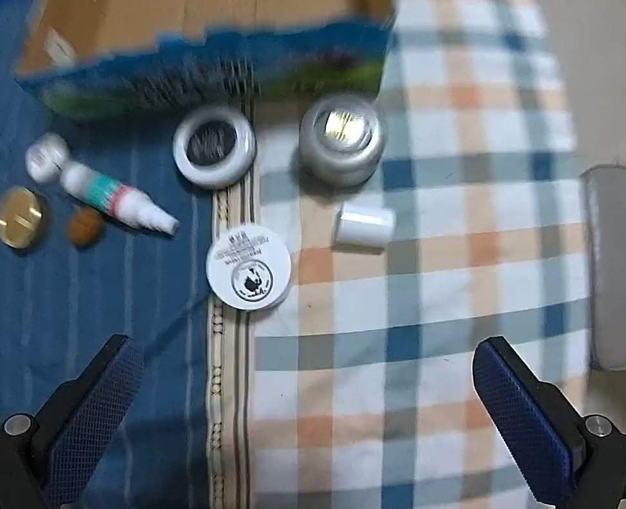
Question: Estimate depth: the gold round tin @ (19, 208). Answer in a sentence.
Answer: From where the picture was taken, the gold round tin @ (19, 208) is about 331 millimeters away.

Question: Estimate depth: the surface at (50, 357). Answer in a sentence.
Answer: From where the picture was taken, the surface at (50, 357) is about 333 millimeters away.

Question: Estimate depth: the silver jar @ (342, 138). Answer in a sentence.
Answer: From where the picture was taken, the silver jar @ (342, 138) is about 304 millimeters away.

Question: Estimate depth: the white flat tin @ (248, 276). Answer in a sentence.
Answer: From where the picture was taken, the white flat tin @ (248, 276) is about 297 millimeters away.

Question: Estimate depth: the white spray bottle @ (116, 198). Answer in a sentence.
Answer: From where the picture was taken, the white spray bottle @ (116, 198) is about 321 millimeters away.

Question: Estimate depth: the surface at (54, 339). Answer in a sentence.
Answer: From where the picture was taken, the surface at (54, 339) is about 335 millimeters away.

